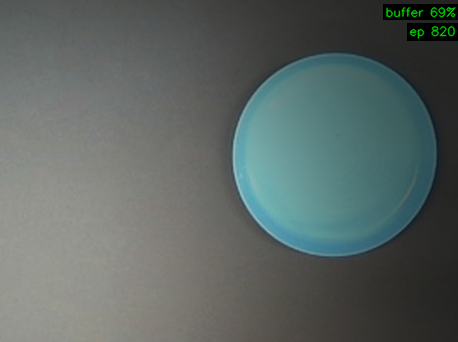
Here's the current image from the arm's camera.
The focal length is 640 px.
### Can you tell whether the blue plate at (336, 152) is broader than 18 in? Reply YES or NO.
NO

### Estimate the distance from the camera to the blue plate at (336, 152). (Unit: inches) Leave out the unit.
23.5

